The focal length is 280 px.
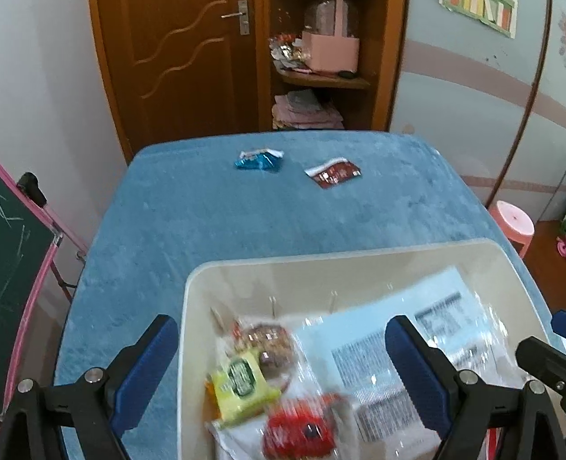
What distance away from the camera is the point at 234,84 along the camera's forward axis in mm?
1287

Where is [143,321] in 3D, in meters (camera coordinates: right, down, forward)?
(-0.152, 0.098, 0.261)

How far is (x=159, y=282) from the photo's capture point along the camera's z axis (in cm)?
29.8

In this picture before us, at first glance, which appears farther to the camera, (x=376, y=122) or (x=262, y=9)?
(x=262, y=9)

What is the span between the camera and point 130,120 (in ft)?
4.345

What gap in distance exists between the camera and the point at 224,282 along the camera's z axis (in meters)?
0.224

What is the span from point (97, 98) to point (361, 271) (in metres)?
1.523

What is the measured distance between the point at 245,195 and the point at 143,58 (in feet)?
4.154

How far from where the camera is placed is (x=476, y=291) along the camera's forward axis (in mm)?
257

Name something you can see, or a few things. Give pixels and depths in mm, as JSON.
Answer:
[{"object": "shelf", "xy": [321, 78], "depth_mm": 819}, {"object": "dark red wrapper", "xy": [335, 173], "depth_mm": 439}, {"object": "blue wrapper", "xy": [259, 160], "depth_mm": 456}, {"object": "white tray", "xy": [191, 289], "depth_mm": 199}, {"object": "red packet", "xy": [303, 428], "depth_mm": 118}, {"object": "green packet", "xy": [242, 383], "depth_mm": 172}]

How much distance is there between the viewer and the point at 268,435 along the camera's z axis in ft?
0.414

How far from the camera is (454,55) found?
658 mm

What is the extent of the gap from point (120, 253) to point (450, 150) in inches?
45.24

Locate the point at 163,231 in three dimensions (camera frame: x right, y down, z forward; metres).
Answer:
(-0.165, 0.001, 0.356)

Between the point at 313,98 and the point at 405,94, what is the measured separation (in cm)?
51.6

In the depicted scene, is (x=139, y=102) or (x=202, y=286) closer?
(x=202, y=286)

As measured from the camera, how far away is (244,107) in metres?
1.392
